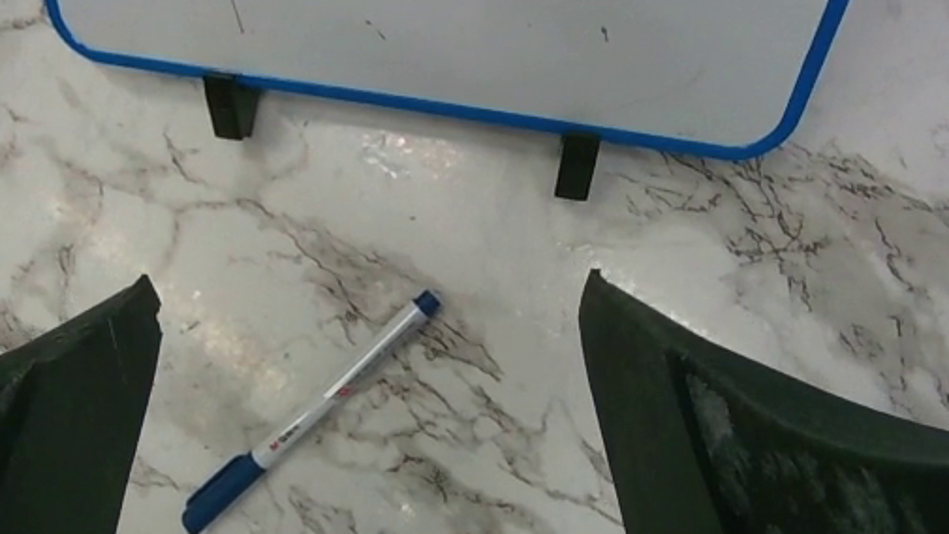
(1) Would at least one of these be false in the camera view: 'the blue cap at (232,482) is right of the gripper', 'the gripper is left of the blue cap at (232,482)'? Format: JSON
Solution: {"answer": "yes"}
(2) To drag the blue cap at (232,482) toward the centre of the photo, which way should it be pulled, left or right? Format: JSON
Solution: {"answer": "right"}
